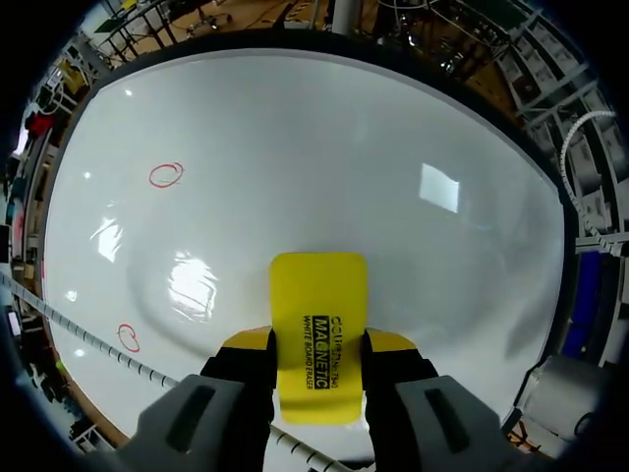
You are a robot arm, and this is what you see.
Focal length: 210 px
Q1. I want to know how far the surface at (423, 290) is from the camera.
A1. roughly 12.9 centimeters

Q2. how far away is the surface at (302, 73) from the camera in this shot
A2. roughly 13.7 centimeters

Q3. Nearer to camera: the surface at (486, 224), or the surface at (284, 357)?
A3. the surface at (284, 357)

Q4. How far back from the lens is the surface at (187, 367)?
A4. roughly 11.7 centimeters

